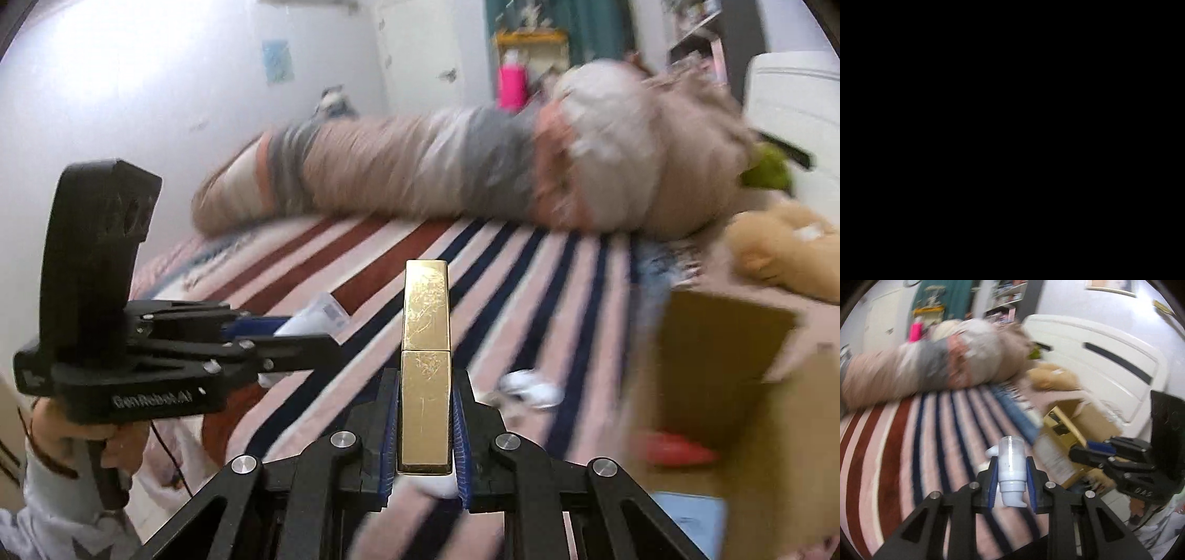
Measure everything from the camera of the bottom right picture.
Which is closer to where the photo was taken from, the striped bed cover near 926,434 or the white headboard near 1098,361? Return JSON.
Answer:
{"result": "striped bed cover"}
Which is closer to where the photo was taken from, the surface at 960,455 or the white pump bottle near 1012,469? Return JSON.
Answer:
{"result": "white pump bottle near 1012,469"}
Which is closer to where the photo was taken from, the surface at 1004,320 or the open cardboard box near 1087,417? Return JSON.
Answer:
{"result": "open cardboard box near 1087,417"}
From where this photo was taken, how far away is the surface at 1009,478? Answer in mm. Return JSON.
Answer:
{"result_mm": 96}
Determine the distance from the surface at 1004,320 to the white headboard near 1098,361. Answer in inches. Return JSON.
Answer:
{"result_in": 65.6}
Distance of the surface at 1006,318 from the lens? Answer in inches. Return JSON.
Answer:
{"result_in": 59.3}
